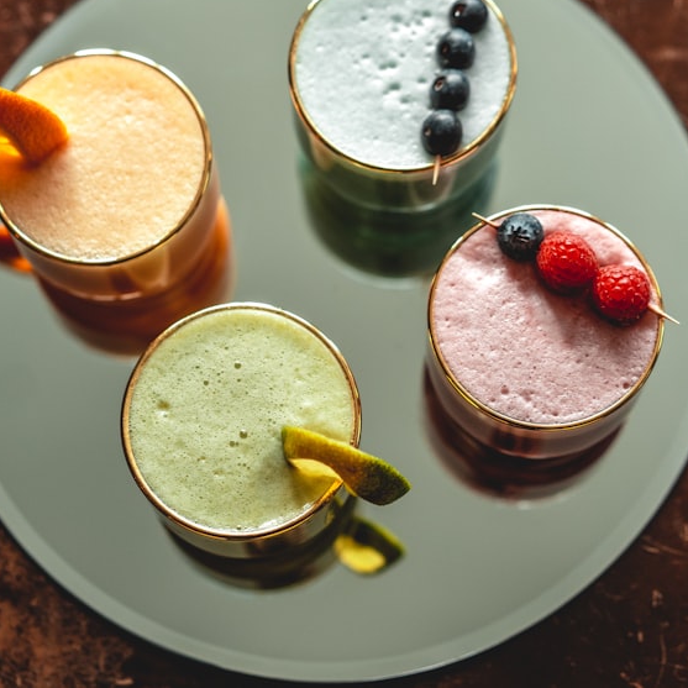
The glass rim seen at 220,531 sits 587 mm from the camera.
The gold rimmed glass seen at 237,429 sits 599 mm from the camera.
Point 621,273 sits 594 mm from the camera.
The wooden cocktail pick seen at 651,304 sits 598 mm from the camera.
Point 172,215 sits 627 mm from the camera.
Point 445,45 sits 636 mm from the camera.
